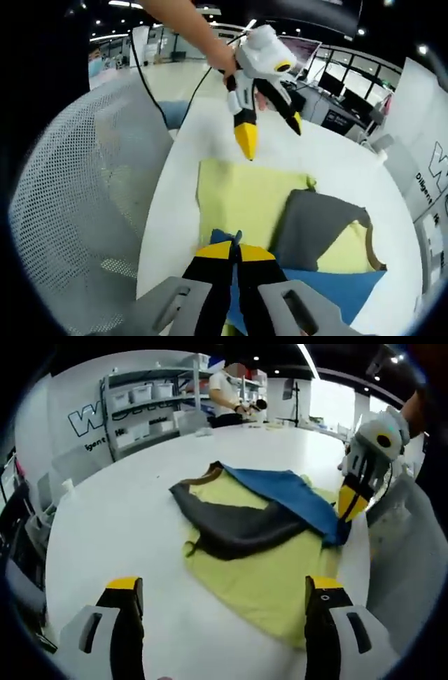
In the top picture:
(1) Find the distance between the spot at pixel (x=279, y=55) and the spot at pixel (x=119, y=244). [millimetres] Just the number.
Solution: 322
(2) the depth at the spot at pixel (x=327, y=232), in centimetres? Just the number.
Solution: 20.8
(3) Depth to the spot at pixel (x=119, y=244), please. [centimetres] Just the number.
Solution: 12.8
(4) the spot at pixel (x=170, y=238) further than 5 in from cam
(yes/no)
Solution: yes
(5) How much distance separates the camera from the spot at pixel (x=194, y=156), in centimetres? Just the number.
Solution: 27.0
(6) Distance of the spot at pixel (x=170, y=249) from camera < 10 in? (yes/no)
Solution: yes
